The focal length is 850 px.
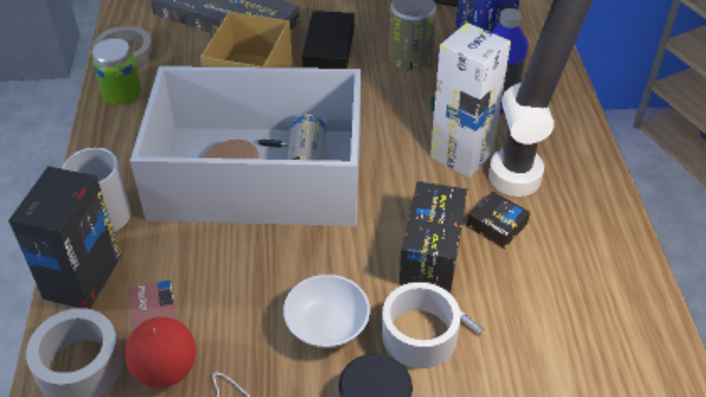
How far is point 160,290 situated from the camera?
112.0 cm

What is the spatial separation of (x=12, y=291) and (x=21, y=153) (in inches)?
20.65

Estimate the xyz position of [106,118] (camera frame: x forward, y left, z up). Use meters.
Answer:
(1.350, 0.396, 0.129)

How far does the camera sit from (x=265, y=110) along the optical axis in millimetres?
1296

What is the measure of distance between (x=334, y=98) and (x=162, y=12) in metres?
0.449

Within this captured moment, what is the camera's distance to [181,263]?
45.32 inches

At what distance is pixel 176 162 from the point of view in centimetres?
111.3

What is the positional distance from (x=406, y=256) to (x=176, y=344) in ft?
0.997

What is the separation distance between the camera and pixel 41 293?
3.604 feet

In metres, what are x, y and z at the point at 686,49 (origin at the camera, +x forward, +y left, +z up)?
(2.332, -0.900, 0.404)

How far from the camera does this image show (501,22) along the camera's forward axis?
1256 mm

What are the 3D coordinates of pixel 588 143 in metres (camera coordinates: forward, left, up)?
(1.307, -0.357, 0.084)

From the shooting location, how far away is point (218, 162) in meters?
1.112

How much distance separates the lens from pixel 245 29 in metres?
1.418

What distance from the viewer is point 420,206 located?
112.2 cm

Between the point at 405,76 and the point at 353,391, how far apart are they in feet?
2.013
